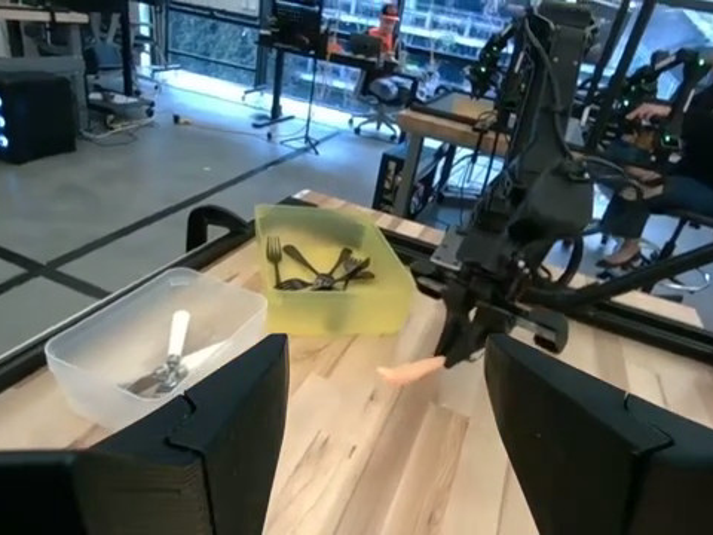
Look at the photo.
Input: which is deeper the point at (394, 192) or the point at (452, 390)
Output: That's the point at (394, 192).
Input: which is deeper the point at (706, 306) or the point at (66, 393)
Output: That's the point at (706, 306).
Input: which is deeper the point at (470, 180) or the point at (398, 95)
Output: That's the point at (398, 95).
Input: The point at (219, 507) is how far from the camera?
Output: Depth: 0.06 m.
